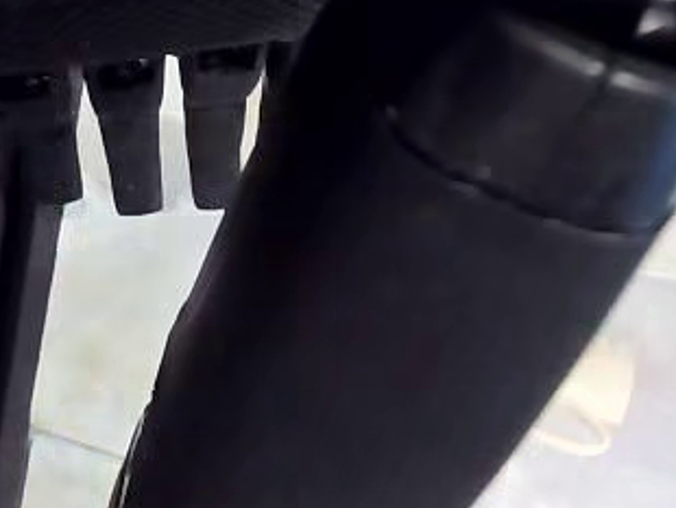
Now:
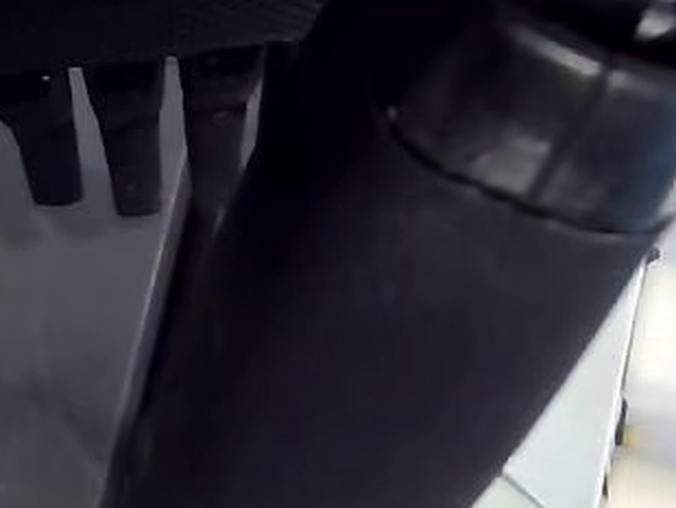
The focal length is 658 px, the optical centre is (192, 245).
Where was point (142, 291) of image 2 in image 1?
out of view
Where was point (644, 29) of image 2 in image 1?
on the gripper
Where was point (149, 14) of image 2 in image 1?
on the gripper
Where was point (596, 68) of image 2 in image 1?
on the gripper
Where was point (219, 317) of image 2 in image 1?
on the gripper
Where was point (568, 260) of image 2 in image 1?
on the gripper
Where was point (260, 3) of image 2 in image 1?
on the gripper
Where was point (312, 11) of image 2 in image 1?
on the gripper
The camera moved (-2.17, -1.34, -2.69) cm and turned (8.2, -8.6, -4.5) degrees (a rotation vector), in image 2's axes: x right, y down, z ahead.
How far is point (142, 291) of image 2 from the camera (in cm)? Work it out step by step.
Same point in image 1: out of view, so can't triangulate
Depth by eye ≈ 31.0 cm
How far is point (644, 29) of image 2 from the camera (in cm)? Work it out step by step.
Same point in image 1: it moves with the camera, so can't triangulate
Depth by eye ≈ 4.8 cm
